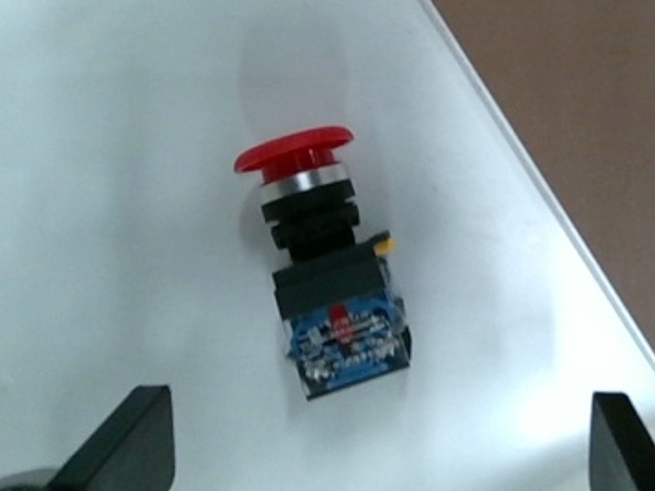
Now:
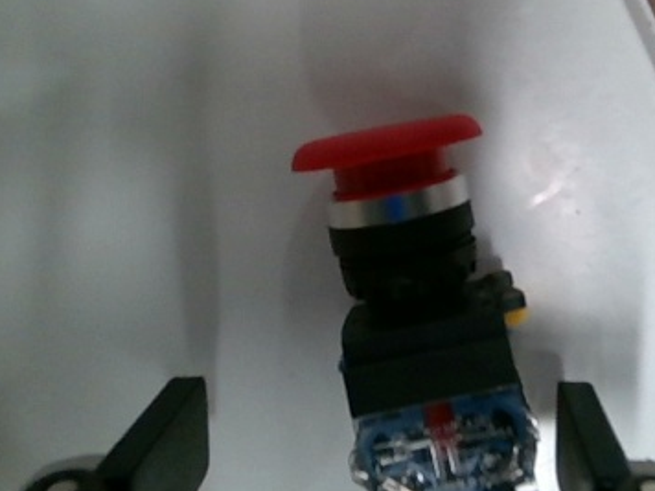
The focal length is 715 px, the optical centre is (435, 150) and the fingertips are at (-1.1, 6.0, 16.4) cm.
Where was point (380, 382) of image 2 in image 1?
[298, 295]
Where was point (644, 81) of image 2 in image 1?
[467, 99]
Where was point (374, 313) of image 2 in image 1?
[292, 253]
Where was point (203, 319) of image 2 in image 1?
[187, 282]
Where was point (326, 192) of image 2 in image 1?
[259, 183]
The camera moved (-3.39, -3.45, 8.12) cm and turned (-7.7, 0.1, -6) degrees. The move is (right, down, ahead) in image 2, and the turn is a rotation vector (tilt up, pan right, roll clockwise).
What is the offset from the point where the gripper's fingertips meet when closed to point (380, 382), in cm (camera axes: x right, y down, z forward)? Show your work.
Match in image 1: (298, 295)
Lens distortion: small
Corrected for the turn = (298, 295) rotated by (7.7, -0.1, 6) degrees = (290, 182)
Parallax in y = 182 - 382 = -200 px
Pixels from centre = 182 - 150 = 32 px
Depth = (focal length × move down - pixels from centre × move ahead) / parallax = (715 × (-3.45) - 32 × 8.12) / (-200) = (-2466.75 - 259.84) / (-200) = -2726.59 / (-200) = 13.6 cm
Right of the camera = (x - centre x) × depth / focal length = (380 - 435) × 13.6 / 715 = -1.0 cm
Down from the camera = (y - centre y) × depth / focal length = (382 - 150) × 13.6 / 715 = 4.4 cm
From the fingertips = (right, down, depth) - fingertips = (-1.0, 4.4, 13.6) - (-1.1, 6.0, 16.4) = (0.1, -1.6, -2.8) cm
Between the fingers? maybe
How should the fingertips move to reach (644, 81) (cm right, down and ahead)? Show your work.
Match in image 1: (467, 99)
Lens distortion: small
Corrected for the turn = (467, 99) rotated by (7.7, -0.1, 6) degrees = (477, 5)
Parallax in x = 477 - 644 = -167 px
Pixels from centre = 477 - 435 = 42 px
Depth = (focal length × move right - pixels from centre × move ahead) / parallax = (715 × (-3.39) - 42 × 8.12) / (-167) = (-2423.85 - 341.04) / (-167) = -2764.89 / (-167) = 16.6 cm
Right of the camera = (x - centre x) × depth / focal length = (644 - 435) × 16.6 / 715 = 4.9 cm
Down from the camera = (y - centre y) × depth / focal length = (81 - 150) × 16.6 / 715 = -1.6 cm
From the fingertips = (right, down, depth) - fingertips = (4.9, -1.6, 16.6) - (-1.1, 6.0, 16.4) = (6.0, -7.6, 0.2) cm
Between the fingers? no
